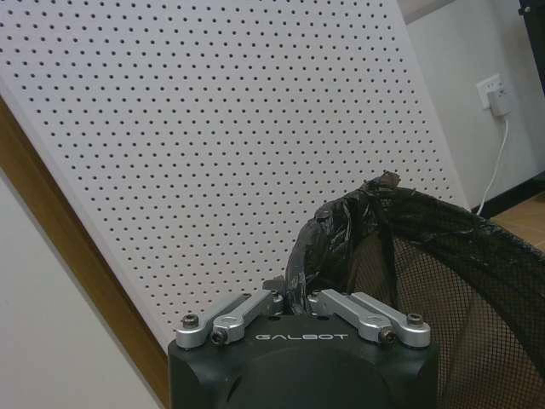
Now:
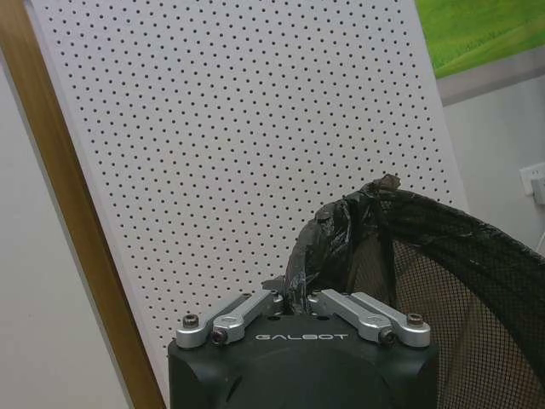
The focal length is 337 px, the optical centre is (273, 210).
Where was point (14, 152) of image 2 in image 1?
out of view
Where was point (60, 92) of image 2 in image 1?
out of view
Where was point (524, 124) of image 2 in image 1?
[474, 39]
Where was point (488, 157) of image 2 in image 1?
[444, 78]
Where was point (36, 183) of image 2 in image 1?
out of view
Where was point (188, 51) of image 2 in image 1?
out of view
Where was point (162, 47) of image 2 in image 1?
out of view
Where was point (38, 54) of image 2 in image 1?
out of view
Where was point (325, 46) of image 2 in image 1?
out of view
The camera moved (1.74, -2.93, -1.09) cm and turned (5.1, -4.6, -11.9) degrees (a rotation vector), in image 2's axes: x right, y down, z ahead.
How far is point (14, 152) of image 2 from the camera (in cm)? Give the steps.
Same point in image 1: out of view, so can't triangulate
Estimated depth ≈ 51.2 cm
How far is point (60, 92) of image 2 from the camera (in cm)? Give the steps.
Same point in image 1: out of view, so can't triangulate
Estimated depth ≈ 47.8 cm
